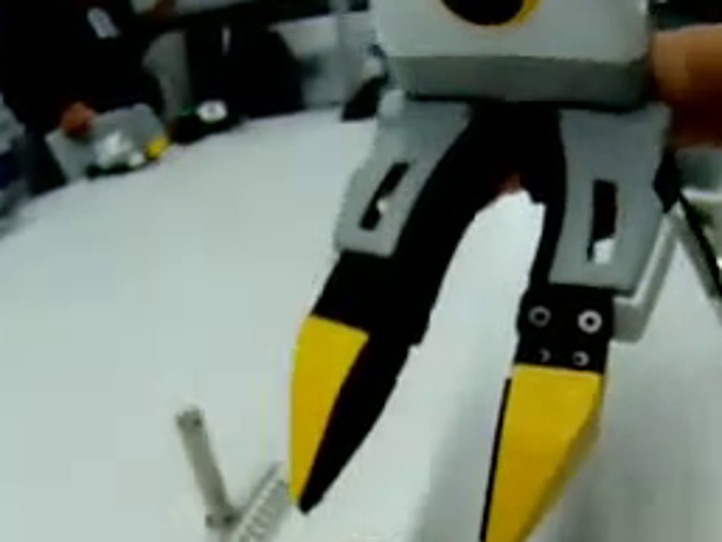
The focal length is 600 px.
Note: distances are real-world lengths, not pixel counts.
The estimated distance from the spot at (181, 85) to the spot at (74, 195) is two hundred ninety-one centimetres.
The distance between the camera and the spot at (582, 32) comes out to fourteen centimetres.
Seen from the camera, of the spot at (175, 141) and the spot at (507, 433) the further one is the spot at (175, 141).
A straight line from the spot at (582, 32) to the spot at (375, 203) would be eight centimetres long.
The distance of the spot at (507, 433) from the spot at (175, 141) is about one hundred fifty-two centimetres.
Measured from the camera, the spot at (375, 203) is seventeen centimetres away.
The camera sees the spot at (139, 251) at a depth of sixty-four centimetres.
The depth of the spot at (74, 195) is one hundred eleven centimetres.
